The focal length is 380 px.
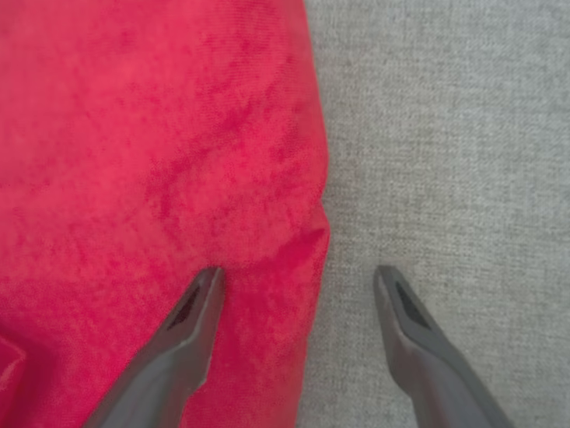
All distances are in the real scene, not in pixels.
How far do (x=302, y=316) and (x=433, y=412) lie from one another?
0.141 feet

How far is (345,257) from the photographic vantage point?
10.1cm

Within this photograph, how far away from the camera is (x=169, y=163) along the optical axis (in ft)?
0.360

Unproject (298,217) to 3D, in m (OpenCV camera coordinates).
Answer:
(0.004, 0.001, 0.102)

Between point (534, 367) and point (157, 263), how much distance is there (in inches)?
4.03

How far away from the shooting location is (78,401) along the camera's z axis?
10.7 centimetres

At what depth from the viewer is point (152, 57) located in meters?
0.115

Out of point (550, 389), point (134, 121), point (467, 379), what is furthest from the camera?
point (134, 121)

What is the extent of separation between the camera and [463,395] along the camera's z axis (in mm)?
60

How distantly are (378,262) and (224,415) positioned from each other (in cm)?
5.7

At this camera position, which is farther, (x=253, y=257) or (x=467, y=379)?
(x=253, y=257)

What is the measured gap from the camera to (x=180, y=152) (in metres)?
0.110

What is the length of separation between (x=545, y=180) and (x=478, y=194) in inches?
0.66

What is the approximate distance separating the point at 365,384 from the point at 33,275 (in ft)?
0.323

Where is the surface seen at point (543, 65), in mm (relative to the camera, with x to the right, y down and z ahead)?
(68, -39, 97)

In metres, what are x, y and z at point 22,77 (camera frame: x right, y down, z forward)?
(-0.080, -0.042, 0.122)

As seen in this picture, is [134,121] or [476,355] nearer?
[476,355]

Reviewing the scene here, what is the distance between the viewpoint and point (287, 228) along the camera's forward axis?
0.334ft

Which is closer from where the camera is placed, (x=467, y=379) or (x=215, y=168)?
(x=467, y=379)

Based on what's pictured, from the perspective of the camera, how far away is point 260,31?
0.108m

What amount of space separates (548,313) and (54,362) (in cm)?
13.4

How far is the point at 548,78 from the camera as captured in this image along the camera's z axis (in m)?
0.096

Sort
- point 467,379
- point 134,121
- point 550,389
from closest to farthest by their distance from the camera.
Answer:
point 467,379, point 550,389, point 134,121
